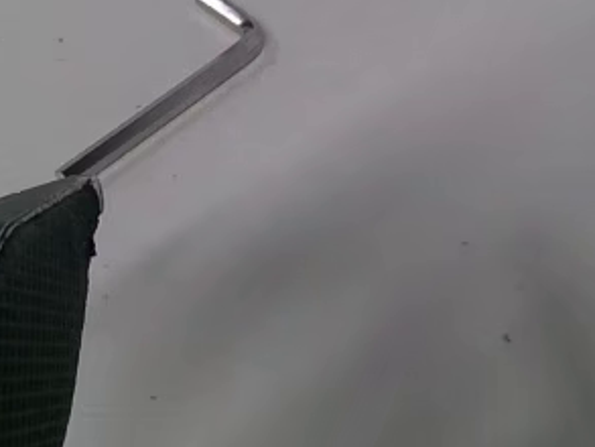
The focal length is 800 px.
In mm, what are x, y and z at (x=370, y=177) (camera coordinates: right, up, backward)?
(16, 10, -179)

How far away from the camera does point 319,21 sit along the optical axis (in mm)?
208

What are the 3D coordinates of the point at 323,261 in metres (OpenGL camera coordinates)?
(0.005, -0.007, -0.164)

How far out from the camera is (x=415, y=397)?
148mm

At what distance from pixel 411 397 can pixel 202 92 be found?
3.48 inches

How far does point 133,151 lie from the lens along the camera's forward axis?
18.1cm

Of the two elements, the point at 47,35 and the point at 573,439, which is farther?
the point at 47,35

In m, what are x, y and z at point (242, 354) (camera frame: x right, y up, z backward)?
(-0.010, -0.024, -0.148)

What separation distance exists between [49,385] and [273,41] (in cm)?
13.8

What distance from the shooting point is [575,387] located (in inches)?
5.84

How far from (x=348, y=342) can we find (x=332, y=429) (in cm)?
1.7

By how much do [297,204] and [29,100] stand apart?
70 millimetres

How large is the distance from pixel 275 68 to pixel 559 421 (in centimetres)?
10.4

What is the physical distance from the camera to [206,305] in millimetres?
154

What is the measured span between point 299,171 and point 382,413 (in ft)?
0.19

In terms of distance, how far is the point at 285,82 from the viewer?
19.6 centimetres

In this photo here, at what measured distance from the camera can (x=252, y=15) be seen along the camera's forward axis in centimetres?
20.9

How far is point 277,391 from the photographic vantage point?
14.5cm

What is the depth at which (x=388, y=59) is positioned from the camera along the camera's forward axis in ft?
0.66

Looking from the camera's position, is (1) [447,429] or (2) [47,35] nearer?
(1) [447,429]
